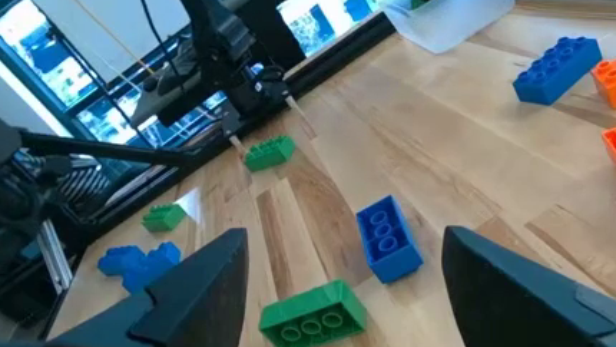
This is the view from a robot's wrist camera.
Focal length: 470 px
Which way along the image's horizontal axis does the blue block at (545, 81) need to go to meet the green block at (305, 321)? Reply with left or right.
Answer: left
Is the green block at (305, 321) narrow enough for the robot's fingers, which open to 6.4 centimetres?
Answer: yes
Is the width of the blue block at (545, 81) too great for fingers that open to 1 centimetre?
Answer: yes
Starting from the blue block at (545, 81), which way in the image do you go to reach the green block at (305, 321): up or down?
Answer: down
